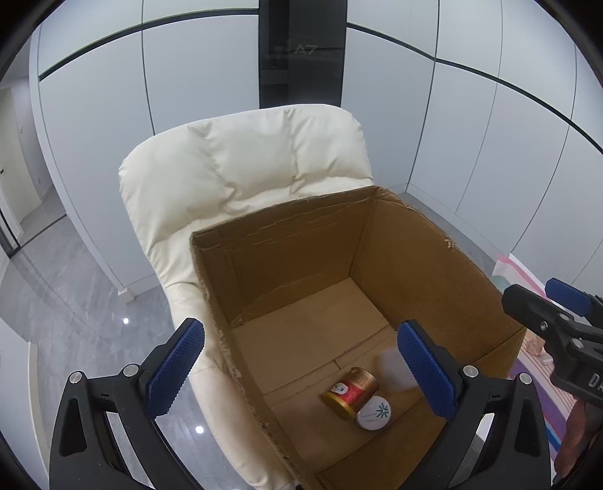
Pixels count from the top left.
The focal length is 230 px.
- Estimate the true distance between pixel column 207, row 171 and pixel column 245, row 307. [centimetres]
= 24.3
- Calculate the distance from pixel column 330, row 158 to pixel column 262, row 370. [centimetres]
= 42.3
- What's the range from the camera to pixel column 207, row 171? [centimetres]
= 36.1
